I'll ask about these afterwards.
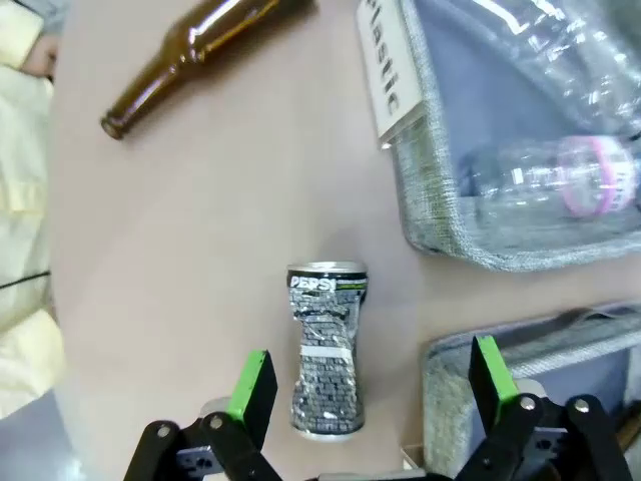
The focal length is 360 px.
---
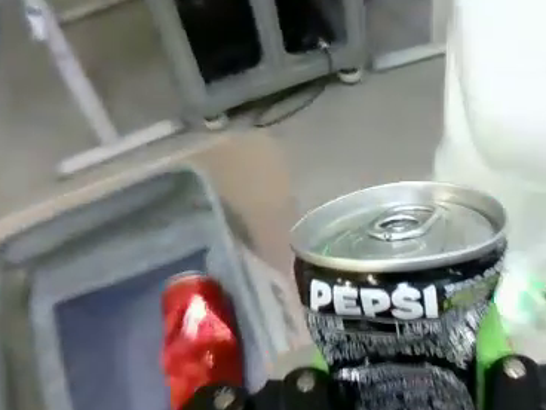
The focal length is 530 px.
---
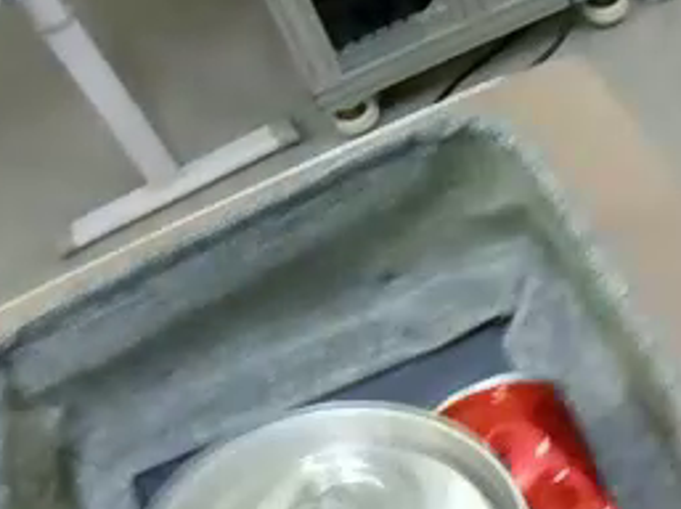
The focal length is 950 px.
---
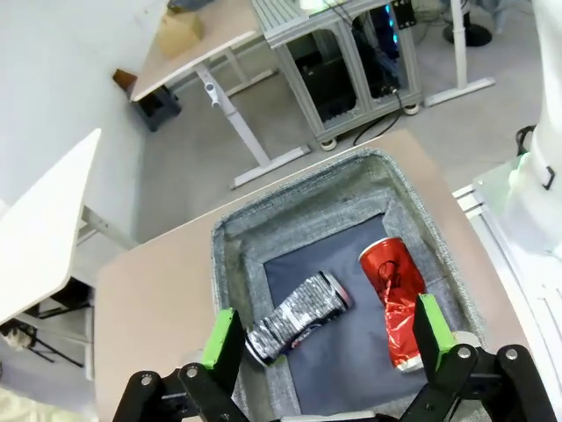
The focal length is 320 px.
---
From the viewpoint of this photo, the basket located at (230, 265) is 37.1 centimetres away.
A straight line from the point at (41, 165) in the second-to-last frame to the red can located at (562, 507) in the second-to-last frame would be 183.9 centimetres long.
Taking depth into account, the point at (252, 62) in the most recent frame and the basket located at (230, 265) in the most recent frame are 262.5 centimetres apart.
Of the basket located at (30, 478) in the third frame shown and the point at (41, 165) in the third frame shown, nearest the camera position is the basket located at (30, 478) in the third frame shown.
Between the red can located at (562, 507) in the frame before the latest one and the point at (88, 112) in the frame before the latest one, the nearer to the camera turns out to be the red can located at (562, 507) in the frame before the latest one.
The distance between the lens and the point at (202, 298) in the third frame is 34.2 centimetres.
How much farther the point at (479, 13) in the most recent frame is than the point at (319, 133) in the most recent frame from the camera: 27.7 centimetres.
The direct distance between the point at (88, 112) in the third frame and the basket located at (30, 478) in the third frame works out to 176.9 centimetres.
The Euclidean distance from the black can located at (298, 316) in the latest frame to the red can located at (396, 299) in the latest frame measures 10.5 centimetres.
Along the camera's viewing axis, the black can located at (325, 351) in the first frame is 20.9 centimetres out.
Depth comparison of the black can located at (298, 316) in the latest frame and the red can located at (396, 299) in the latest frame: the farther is the black can.
